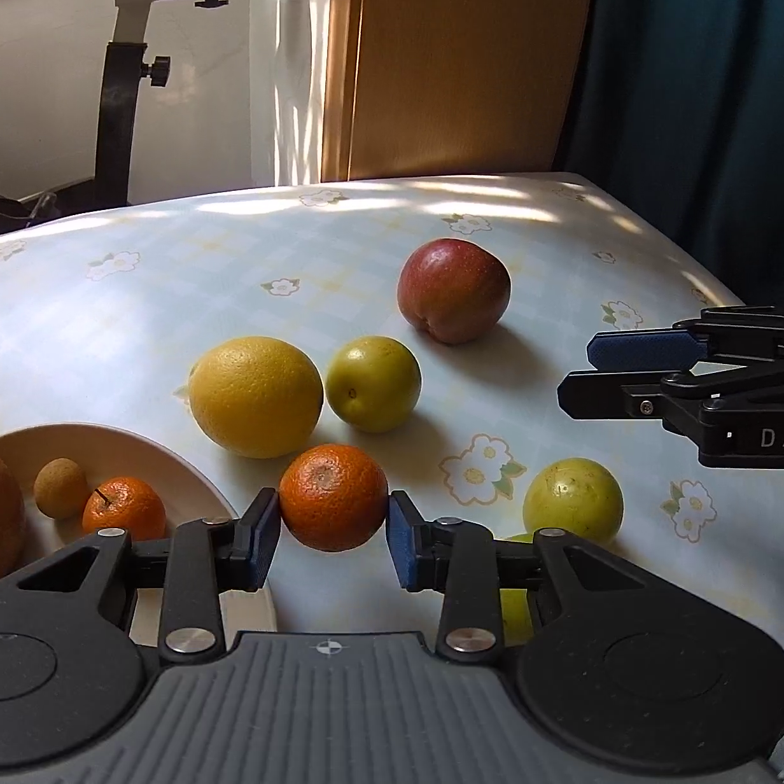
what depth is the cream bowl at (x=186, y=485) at 19.0 cm.
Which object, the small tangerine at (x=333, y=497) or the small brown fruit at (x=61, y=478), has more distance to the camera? The small brown fruit.
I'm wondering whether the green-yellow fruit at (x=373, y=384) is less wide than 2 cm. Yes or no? No.
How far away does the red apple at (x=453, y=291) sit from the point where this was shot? 25.7 cm.
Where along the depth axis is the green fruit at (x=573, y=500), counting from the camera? 17.5 cm.
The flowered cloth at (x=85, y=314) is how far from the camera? 29.5 cm.
